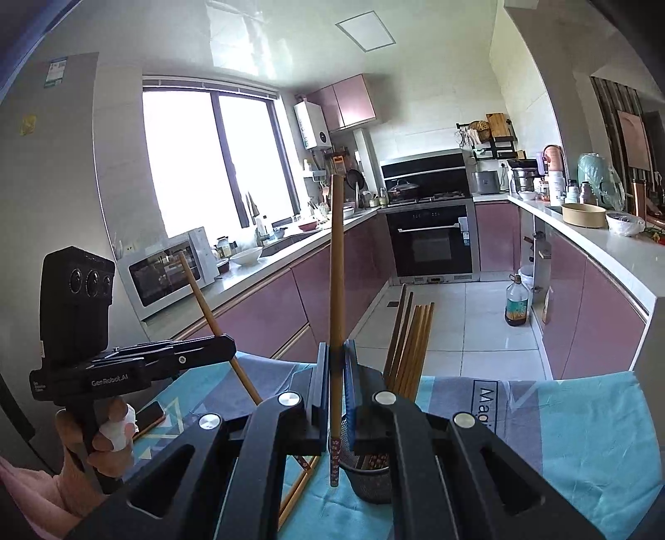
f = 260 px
the spot at pixel x=360, y=288 depth (from camera) - 1.97m
the spot at pixel x=373, y=291 distance from the spot at pixel x=403, y=117 - 1.87m
the spot at pixel x=414, y=344-to-spot at pixel x=506, y=267 depth gap - 1.68m
the spot at pixel x=246, y=116 distance from viewpoint - 1.79m
